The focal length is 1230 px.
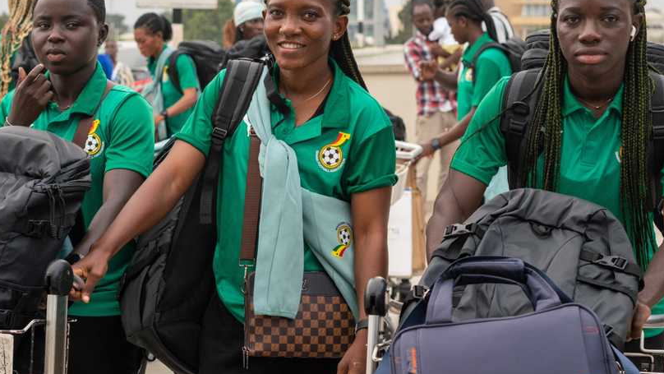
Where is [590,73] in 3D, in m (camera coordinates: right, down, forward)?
(0.67, -0.30, 3.25)

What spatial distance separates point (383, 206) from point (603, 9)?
2.61 ft

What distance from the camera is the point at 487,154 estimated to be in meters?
3.39

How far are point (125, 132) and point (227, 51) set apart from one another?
17.0 feet

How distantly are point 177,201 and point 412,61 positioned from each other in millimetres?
10218

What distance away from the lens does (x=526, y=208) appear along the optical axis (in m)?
3.09

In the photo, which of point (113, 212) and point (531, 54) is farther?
point (531, 54)

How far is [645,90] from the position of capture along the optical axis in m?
3.27

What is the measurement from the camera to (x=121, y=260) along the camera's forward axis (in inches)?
150

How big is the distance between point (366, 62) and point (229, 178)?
16792 millimetres

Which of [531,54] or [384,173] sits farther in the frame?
[531,54]

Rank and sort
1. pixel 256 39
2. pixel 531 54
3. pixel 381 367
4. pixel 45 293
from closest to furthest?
pixel 381 367 → pixel 45 293 → pixel 531 54 → pixel 256 39

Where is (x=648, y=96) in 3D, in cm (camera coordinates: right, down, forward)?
(83, -24, 326)

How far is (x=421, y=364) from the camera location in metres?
2.62

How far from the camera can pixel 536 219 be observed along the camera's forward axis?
10.1 feet

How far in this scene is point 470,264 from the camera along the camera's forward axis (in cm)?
282

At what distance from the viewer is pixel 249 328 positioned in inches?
132

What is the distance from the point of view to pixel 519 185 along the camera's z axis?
3.40 metres

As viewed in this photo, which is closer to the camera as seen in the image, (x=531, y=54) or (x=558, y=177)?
(x=558, y=177)

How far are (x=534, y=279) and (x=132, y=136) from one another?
1.48 meters

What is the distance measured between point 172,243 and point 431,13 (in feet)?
35.4

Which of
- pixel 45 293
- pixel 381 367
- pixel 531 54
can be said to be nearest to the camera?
pixel 381 367

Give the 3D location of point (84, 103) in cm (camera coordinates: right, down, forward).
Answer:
(-77, -26, 382)
